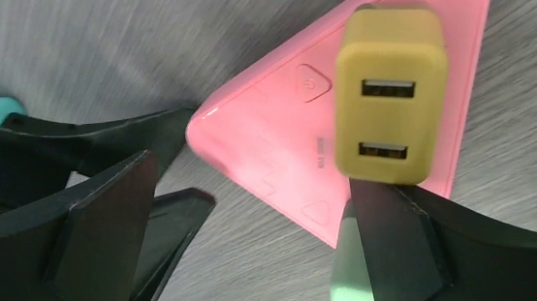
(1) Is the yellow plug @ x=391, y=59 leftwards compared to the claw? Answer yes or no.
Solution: no
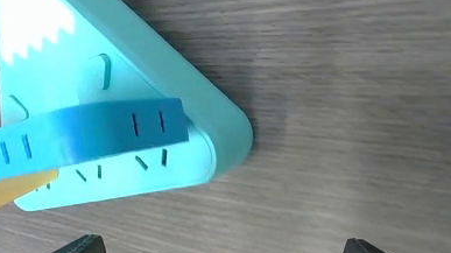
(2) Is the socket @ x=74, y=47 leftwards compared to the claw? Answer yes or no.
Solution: yes
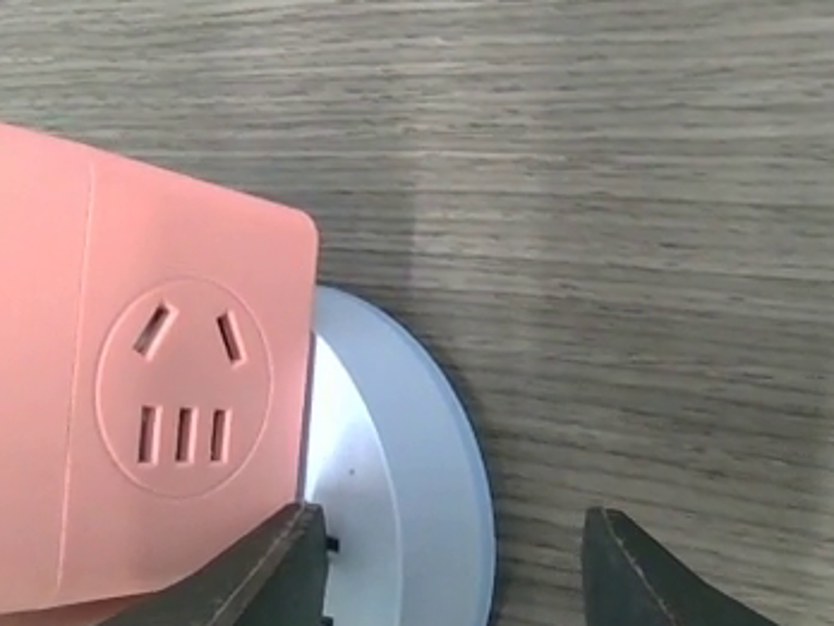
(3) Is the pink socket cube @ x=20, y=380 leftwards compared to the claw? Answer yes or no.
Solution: yes
